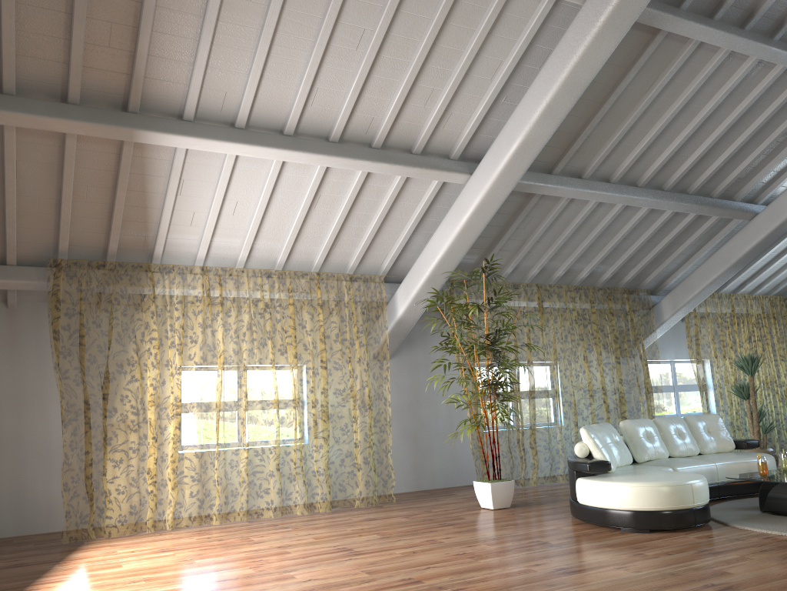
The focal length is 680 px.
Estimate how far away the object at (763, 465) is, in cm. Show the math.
Opposite edges: (760, 453), (764, 477)
True size ≈ 20.6 cm
Apparent size = sqrt((764 - 760)^2 + (477 - 453)^2) = 24 px
Depth = focal length * true size / apparent size = 680 * 20.6 / 24 = 583.7 cm
